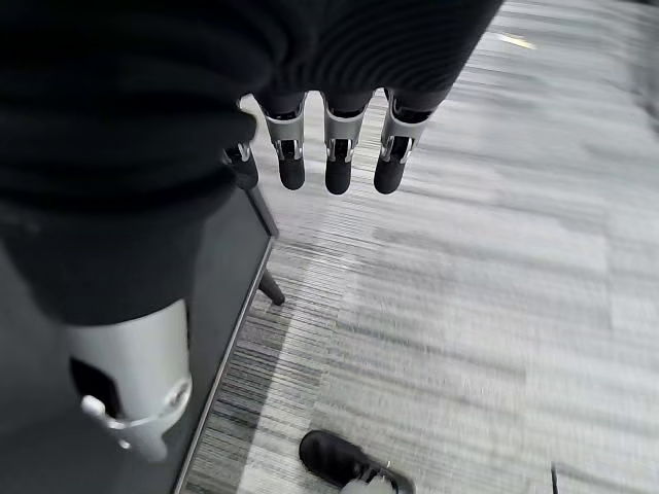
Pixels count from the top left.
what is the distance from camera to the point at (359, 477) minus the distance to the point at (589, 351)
Approx. -8.4 cm
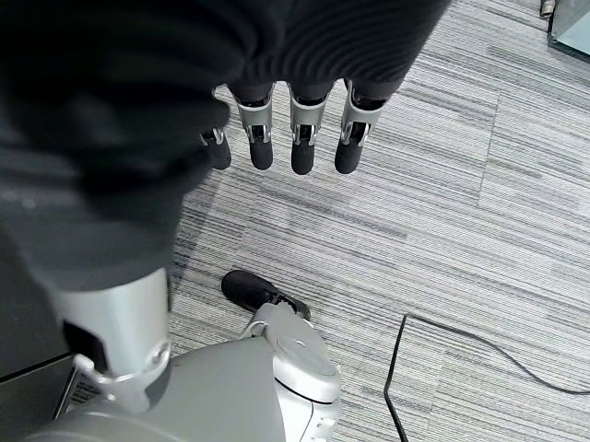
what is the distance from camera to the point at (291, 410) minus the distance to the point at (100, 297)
Approx. 17.3 cm
